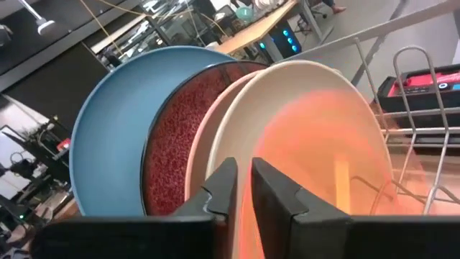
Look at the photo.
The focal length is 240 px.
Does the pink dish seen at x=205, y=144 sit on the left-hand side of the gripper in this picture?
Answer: yes
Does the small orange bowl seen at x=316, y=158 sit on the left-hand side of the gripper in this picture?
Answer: no
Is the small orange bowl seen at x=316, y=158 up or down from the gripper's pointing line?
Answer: down
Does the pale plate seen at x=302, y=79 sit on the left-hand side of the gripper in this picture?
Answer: no
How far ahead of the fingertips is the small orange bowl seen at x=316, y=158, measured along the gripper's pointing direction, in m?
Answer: 0.051 m
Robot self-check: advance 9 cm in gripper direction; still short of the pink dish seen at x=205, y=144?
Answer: no
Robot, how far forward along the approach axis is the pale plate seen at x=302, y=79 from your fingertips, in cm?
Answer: 7.4 cm
